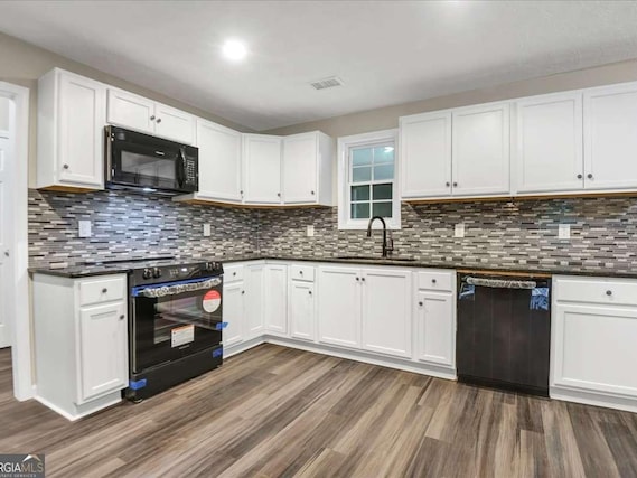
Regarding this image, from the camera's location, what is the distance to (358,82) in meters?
2.91

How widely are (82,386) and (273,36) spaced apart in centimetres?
252

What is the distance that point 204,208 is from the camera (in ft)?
12.1

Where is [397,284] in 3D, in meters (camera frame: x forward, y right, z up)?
(2.83, 0.67, -0.38)

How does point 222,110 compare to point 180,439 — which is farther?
point 222,110

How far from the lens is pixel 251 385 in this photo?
2594 mm

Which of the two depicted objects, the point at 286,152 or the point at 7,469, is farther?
the point at 286,152

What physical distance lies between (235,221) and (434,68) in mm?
2601

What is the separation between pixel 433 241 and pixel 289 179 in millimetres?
1649

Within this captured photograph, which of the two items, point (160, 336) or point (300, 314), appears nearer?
point (160, 336)

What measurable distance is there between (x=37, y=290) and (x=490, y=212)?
3.51 meters

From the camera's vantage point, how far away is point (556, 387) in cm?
229

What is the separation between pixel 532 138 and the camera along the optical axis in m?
2.54

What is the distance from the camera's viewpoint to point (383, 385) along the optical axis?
2.58 metres

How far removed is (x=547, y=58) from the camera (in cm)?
246

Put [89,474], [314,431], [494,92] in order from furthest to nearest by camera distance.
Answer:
[494,92], [314,431], [89,474]

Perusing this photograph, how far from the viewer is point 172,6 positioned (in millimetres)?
1987

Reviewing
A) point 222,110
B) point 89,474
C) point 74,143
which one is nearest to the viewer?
point 89,474

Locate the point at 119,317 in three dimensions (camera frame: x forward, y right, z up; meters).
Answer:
(2.31, -1.32, -0.52)

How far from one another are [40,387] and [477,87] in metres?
4.10

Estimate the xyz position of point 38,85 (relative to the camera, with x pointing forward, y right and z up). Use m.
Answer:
(2.42, -1.92, 1.05)

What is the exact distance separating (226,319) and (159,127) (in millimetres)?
1728

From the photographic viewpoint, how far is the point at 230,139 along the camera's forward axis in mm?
3524
